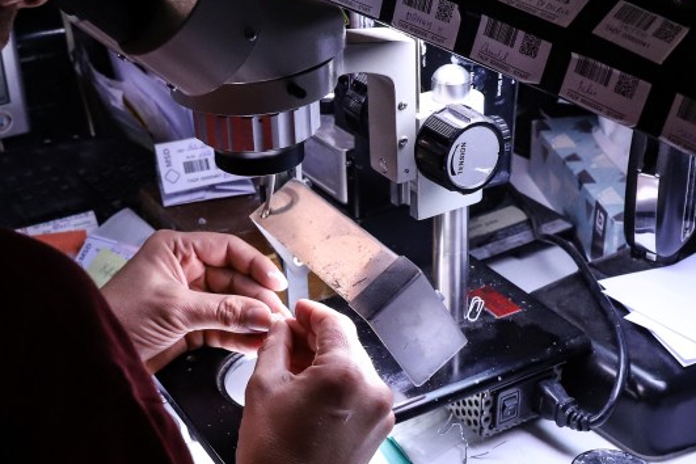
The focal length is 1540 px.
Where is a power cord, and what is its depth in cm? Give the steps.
Position in the image: (553, 387)
Endpoints: (523, 194), (590, 427)
Span in the image = √((590 - 523)² + (427 - 194)²) = 242 px
Physical span ≈ 17.5 cm
Depth = focal length × physical span / span in the image = 1540 × 17.5 / 242 = 111.4 cm
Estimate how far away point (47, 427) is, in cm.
63.5
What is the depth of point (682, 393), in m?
1.08
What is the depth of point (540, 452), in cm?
111.0
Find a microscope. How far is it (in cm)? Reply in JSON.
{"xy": [268, 134], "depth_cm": 94.7}
